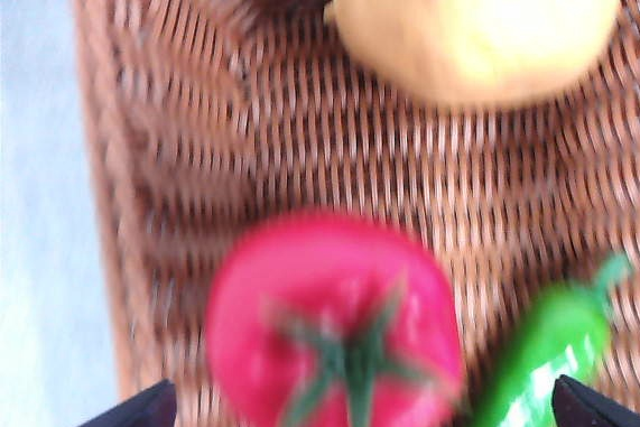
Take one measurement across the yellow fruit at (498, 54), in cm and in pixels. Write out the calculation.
Actual size ≈ 8.5 cm
Edges: (351, 54), (600, 54)
Size in pixels = 600 - 351 = 249 px
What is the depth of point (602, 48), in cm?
17.5
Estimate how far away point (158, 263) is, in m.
0.165
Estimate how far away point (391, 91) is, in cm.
21.2
